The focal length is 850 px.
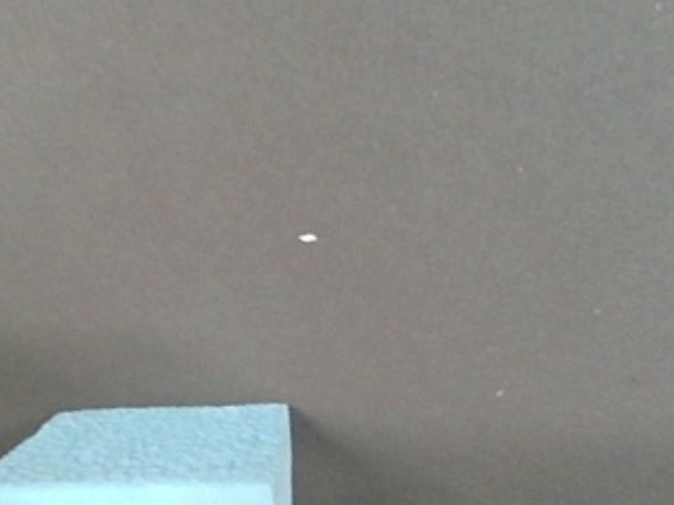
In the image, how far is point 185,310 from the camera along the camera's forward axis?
205mm

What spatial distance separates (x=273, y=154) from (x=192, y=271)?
3.4 cm

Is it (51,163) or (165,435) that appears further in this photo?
(51,163)

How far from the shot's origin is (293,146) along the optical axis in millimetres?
203

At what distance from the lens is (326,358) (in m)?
0.21

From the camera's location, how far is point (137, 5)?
0.653 ft

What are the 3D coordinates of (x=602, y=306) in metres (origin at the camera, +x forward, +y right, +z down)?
(0.208, 0.061, 0.013)

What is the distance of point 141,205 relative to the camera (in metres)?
0.20

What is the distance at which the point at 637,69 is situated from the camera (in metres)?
0.20

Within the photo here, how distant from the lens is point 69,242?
0.665 ft

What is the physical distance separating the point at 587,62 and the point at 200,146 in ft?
0.29

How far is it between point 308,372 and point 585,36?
98 millimetres

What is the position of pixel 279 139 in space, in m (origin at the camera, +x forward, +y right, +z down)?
(0.203, -0.014, -0.026)

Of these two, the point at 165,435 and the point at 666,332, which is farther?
the point at 666,332

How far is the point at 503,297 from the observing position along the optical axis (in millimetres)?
207

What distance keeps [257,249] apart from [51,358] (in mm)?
59

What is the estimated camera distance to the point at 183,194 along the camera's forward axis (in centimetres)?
20.3

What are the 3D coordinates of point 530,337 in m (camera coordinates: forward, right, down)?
(0.208, 0.045, 0.020)

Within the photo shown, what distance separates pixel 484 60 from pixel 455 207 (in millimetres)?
33

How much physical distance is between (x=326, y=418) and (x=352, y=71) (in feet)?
0.27

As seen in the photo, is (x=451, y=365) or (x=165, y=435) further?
(x=451, y=365)
